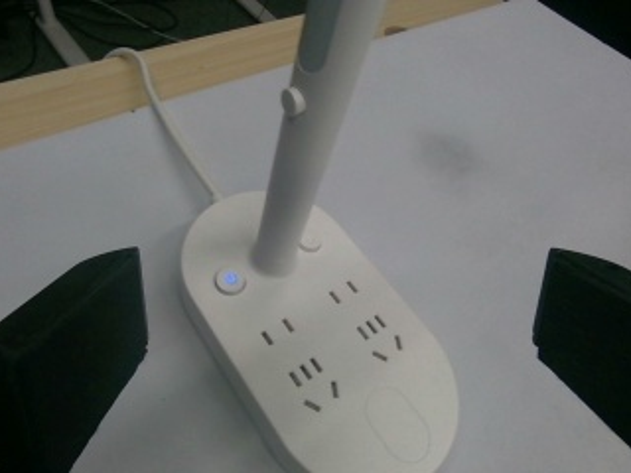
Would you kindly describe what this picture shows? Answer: A white power strip with sockets, a glowing blue button and an upright post sits on a pale tabletop, with a cable running over the table's wooden edge and dark gripper fingers at either side.
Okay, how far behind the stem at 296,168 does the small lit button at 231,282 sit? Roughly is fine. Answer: 2 in.
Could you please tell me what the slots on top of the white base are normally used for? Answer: Plugging in electrical devices
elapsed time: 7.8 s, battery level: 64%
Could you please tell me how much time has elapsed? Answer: The elapsed time is 7.8 s.
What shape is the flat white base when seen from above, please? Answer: An elongated oval
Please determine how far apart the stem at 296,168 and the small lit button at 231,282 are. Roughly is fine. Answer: 3 in.
